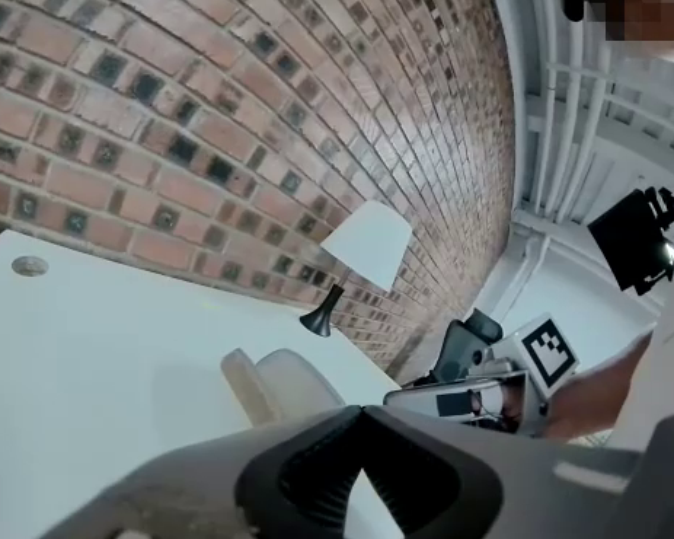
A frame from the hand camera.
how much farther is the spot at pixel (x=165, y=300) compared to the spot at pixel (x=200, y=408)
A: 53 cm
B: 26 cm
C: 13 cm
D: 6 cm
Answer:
C
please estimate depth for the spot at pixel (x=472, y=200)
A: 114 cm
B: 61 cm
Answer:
A
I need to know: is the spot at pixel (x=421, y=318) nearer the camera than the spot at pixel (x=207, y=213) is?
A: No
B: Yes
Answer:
A
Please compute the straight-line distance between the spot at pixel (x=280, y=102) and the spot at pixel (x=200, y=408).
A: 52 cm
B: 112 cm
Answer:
A
